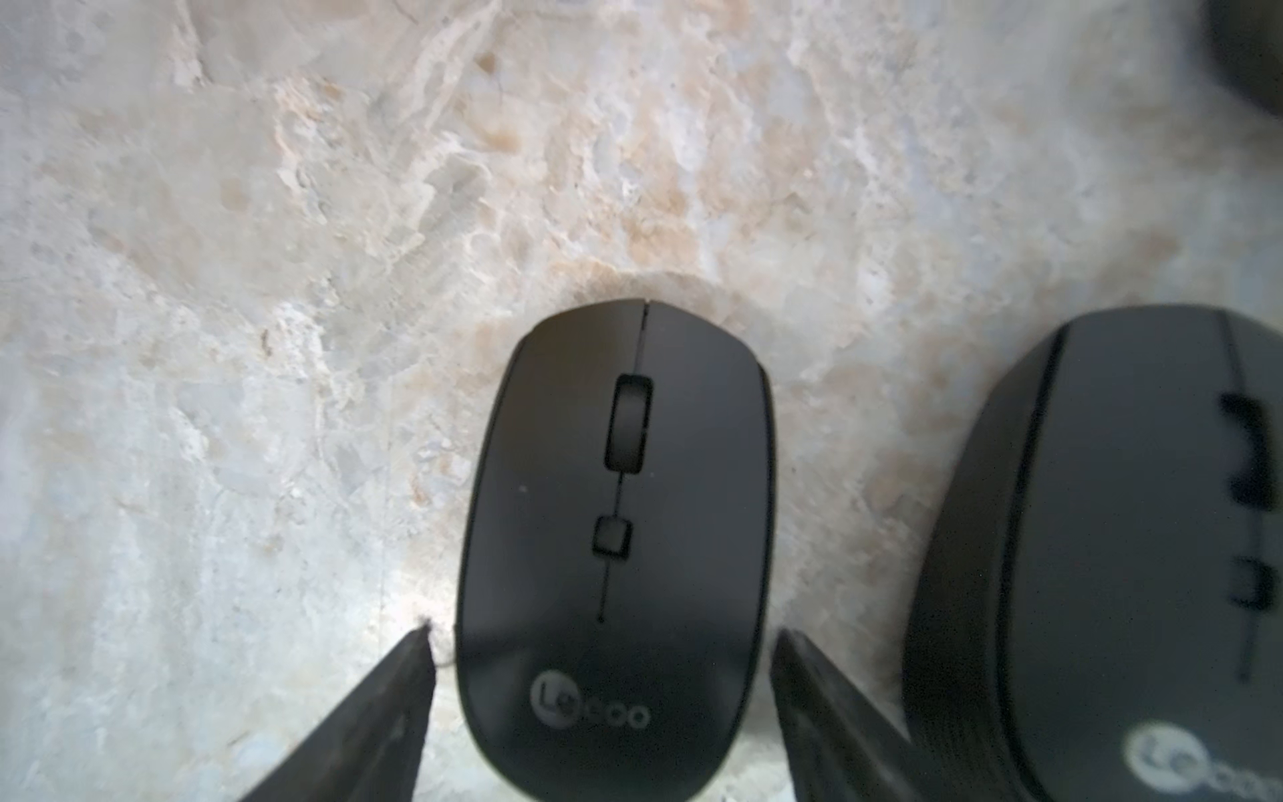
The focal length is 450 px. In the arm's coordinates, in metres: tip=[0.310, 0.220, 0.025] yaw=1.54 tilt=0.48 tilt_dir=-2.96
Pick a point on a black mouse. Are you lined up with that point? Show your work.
Black mouse: pixel (615, 541)
Going straight down, the gripper lands at: (623, 658)
Error right in the image ≈ 0.000 m
Error up in the image ≈ 0.027 m
Image right, in the arm's axes = (cos(yaw), sin(yaw)) = (cos(1.54), sin(1.54)) = (0.031, 1.000)
Image up, in the arm's axes = (-sin(yaw), cos(yaw)) = (-1.000, 0.031)
Move = error right * image right + error up * image up = 0.000 * (0.031, 1.000) + 0.027 * (-1.000, 0.031) = (-0.027, 0.001) m
New position = tip + move = (0.310, 0.220) + (-0.027, 0.001) = (0.283, 0.221) m
Length of the move = sqrt((-0.027)^2 + 0.001^2) = 0.027 m
Lined up (within 0.02 m)? 0.027 >= 0.02, so no
